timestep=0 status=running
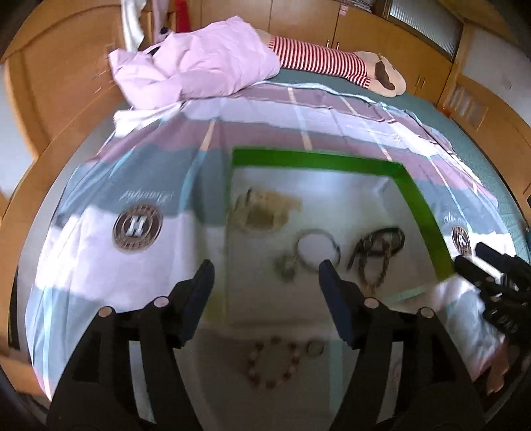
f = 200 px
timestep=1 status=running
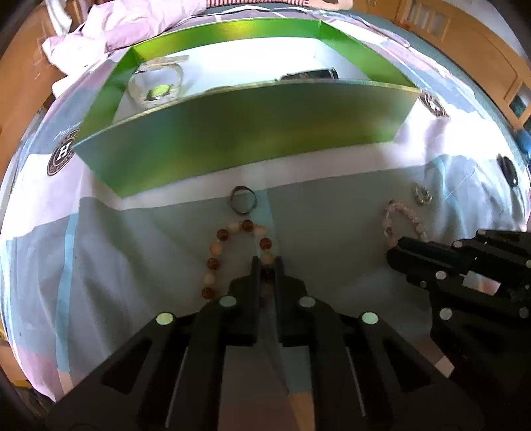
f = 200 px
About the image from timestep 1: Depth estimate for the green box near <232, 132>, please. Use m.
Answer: 0.122 m
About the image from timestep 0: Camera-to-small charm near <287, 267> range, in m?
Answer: 0.231 m
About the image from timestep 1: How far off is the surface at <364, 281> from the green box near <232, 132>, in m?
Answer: 0.133 m
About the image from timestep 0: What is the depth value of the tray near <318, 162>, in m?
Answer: 0.273 m
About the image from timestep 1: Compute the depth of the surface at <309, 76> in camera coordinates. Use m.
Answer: 0.192 m
